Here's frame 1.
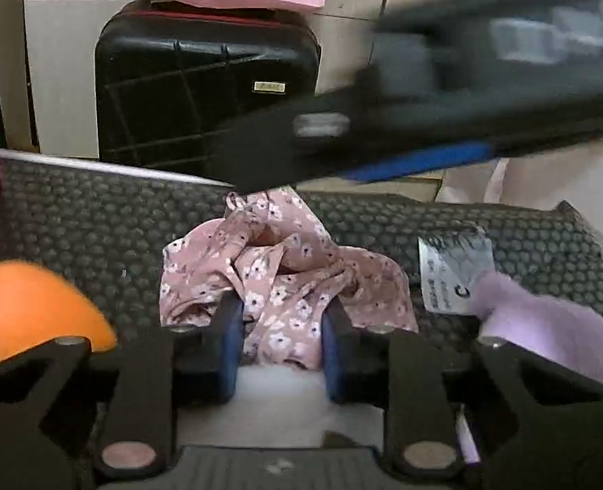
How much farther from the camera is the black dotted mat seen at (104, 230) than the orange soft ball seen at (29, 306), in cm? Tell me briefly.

Roughly 8cm farther from the camera.

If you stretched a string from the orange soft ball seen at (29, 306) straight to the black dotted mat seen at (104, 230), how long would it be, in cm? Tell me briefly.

Somewhere around 8cm.

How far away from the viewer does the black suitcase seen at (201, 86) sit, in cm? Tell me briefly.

The black suitcase seen at (201, 86) sits about 74cm away.

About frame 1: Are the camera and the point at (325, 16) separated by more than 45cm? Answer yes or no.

yes

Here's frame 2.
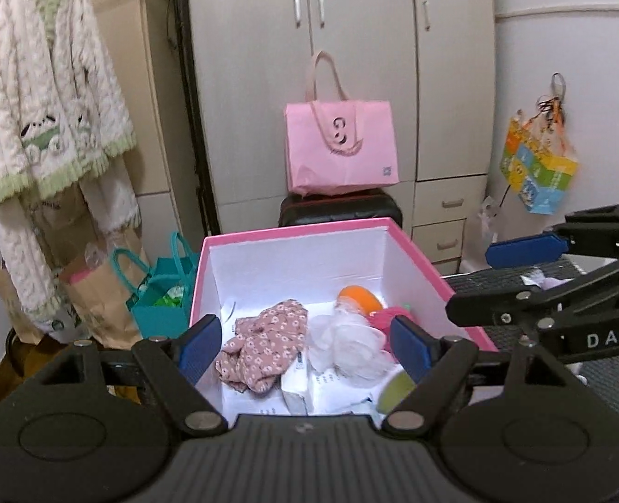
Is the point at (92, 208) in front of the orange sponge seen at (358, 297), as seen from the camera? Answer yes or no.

no

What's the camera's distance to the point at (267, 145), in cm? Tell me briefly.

It's roughly 102cm from the lens.

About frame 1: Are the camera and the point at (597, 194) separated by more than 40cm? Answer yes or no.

yes

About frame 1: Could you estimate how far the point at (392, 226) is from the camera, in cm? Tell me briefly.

25cm from the camera.

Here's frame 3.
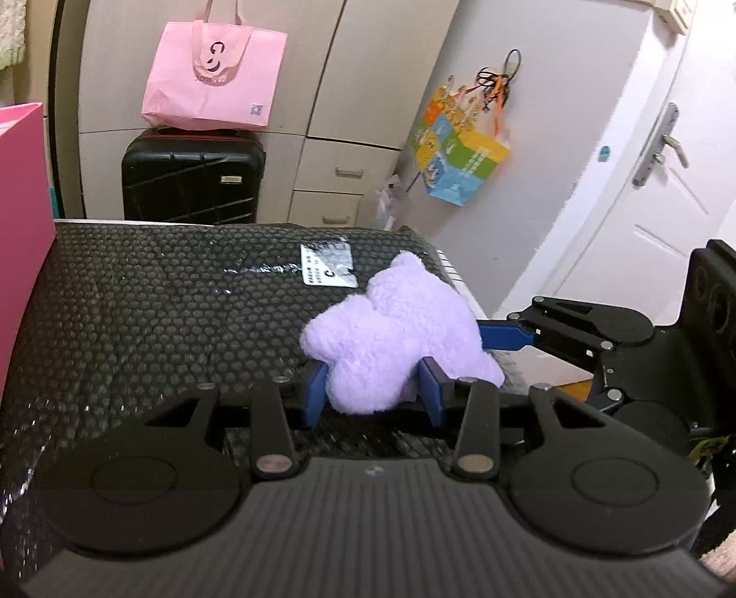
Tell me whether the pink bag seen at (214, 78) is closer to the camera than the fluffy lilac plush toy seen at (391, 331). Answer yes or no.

no

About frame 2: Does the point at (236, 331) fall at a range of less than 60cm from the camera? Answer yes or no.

yes

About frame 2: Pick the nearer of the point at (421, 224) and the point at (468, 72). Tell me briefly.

The point at (468, 72), by the look of it.

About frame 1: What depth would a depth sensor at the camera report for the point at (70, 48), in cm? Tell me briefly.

88cm or so.

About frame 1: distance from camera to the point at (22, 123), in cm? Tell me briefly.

Looks like 101cm.

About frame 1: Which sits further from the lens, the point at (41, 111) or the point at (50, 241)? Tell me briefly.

That would be the point at (41, 111).

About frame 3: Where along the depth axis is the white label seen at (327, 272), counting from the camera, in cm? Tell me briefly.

Roughly 25cm from the viewpoint.

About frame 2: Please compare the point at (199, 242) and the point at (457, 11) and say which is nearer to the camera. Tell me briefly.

The closer one is the point at (457, 11).

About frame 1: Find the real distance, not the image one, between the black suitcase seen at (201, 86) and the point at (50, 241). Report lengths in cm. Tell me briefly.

Best guess: 58cm.

